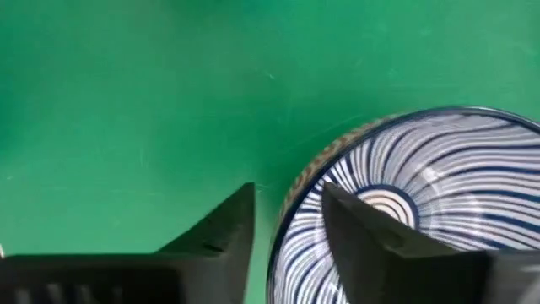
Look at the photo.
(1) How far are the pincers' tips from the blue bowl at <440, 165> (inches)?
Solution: 2.9
